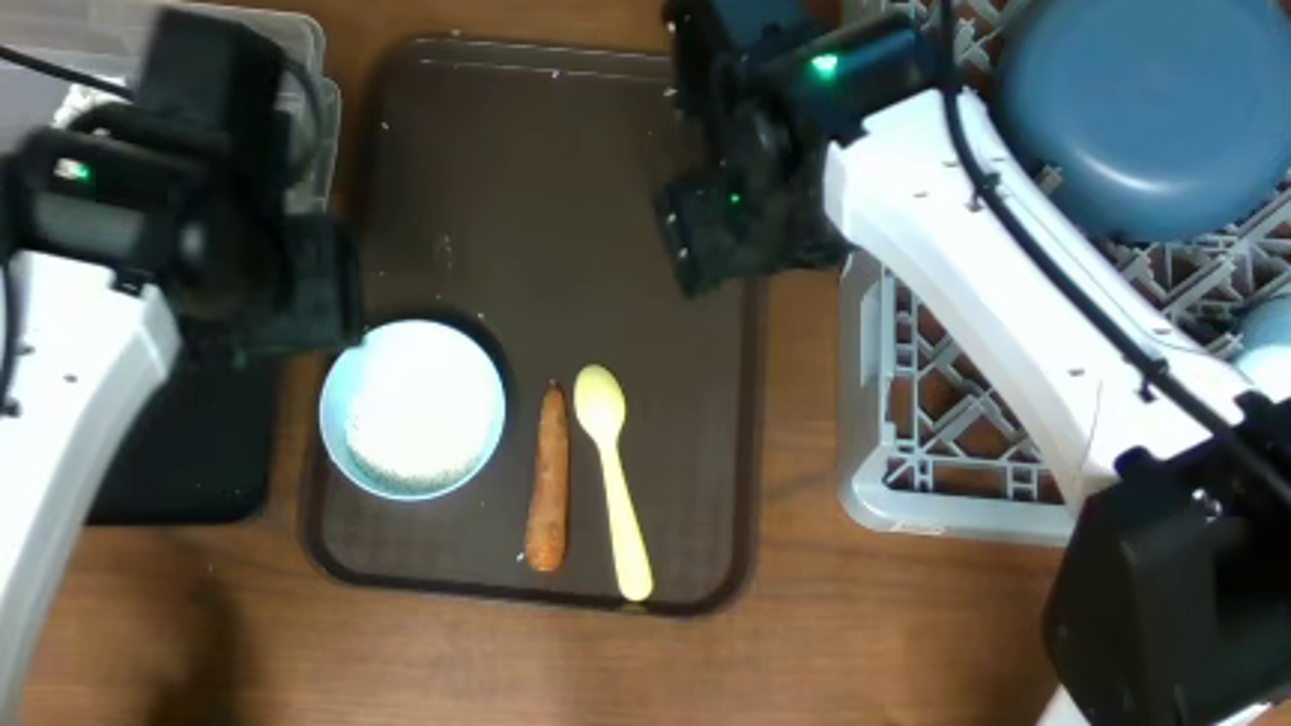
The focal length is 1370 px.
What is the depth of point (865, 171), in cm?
54.2
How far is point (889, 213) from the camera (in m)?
0.541
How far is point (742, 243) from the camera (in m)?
0.739
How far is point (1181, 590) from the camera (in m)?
0.439
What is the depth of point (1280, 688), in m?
0.474
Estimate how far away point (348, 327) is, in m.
0.684
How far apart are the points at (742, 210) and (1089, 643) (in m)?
0.288
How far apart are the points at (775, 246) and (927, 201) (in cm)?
19.6
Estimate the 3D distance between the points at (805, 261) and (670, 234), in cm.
7.5
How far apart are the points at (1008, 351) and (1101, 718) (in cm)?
13.9
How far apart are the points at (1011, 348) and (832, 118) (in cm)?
12.0
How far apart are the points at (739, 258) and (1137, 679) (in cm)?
33.0
